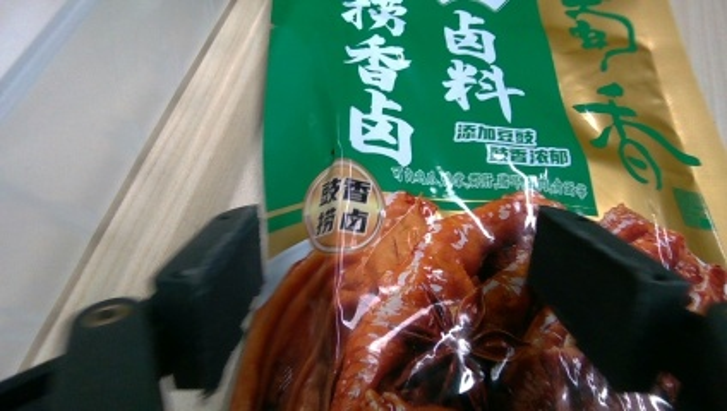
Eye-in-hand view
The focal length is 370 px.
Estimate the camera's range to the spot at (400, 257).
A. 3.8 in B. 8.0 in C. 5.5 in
A. 3.8 in
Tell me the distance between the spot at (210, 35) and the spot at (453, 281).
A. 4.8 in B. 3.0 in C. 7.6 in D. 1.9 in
A. 4.8 in
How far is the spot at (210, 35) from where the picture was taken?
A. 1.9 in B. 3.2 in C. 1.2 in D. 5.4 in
D. 5.4 in
